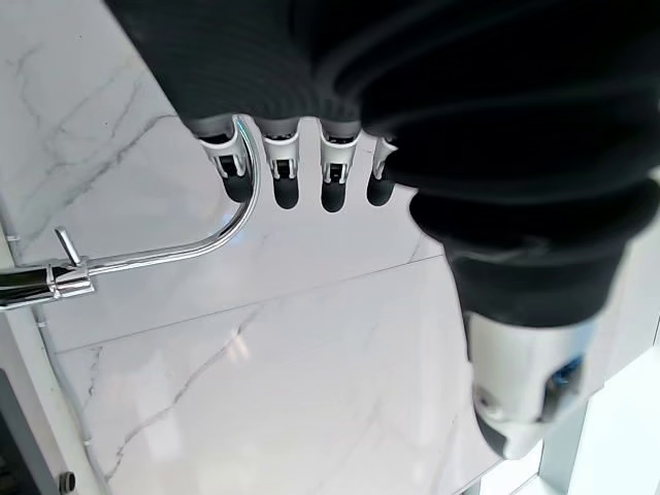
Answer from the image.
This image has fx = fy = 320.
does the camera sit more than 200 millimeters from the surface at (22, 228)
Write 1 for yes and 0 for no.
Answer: 1
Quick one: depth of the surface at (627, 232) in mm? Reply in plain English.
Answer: The surface at (627, 232) sits 54 millimeters from the camera.
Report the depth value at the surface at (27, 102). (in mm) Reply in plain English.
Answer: Along the camera's viewing axis, the surface at (27, 102) is 387 millimeters out.
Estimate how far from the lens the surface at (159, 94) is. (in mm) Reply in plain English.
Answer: From the viewpoint of this photo, the surface at (159, 94) is 456 millimeters away.
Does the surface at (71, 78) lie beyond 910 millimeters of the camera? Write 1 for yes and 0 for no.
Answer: 0
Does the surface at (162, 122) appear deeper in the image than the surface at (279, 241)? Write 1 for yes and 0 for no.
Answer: 0
